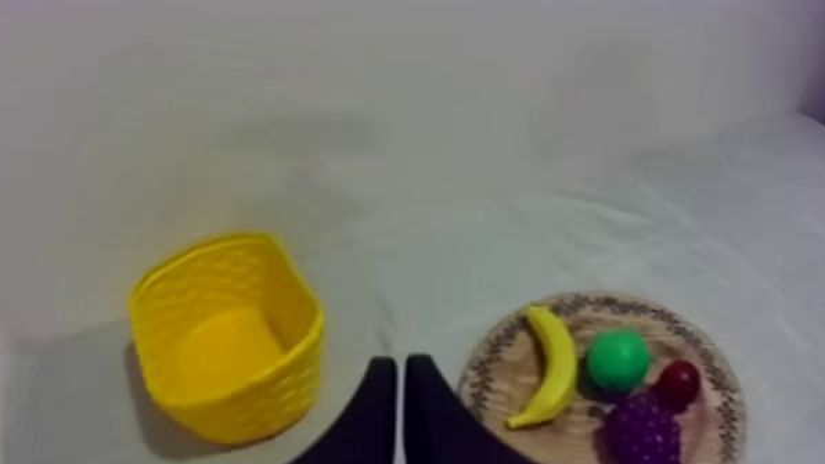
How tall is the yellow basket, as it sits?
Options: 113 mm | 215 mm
113 mm
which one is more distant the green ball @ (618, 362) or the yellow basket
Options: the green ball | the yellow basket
the yellow basket
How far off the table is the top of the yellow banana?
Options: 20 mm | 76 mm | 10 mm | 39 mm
39 mm
